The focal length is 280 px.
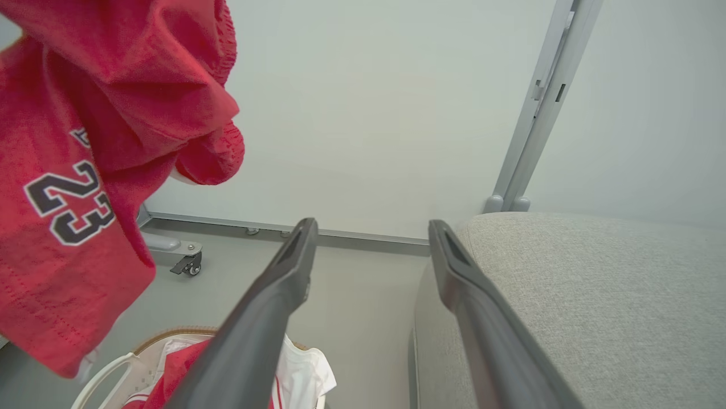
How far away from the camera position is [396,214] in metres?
0.741

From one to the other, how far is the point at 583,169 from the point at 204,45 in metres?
0.772

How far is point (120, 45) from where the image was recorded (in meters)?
0.115

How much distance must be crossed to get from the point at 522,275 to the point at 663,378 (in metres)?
0.131

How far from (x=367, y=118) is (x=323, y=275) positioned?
413 mm

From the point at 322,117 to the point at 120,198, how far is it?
20.24 inches

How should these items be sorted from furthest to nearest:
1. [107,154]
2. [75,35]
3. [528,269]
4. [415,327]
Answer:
1. [415,327]
2. [528,269]
3. [107,154]
4. [75,35]

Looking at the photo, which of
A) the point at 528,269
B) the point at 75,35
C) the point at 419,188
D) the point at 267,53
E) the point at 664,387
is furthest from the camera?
the point at 419,188

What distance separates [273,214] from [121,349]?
427 millimetres

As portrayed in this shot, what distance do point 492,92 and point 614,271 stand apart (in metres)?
0.412

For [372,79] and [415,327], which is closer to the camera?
[415,327]

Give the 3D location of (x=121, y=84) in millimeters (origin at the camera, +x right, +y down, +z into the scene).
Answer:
(-110, -55, 122)

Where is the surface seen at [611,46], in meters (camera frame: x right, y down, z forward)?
(0.474, -0.301, 0.508)

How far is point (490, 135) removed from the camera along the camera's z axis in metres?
0.617

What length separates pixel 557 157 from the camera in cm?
62.8

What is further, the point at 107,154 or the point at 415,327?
the point at 415,327

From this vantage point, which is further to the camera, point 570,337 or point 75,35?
point 570,337

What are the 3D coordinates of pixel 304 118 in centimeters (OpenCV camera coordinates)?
(-13.3, -19.3, 63.0)

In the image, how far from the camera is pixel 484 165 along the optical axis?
0.653 meters

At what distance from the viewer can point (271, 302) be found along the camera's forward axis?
0.074m

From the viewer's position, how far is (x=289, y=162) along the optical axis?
0.689m

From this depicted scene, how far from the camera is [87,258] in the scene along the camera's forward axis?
133 mm

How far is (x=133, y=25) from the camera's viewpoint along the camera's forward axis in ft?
0.377
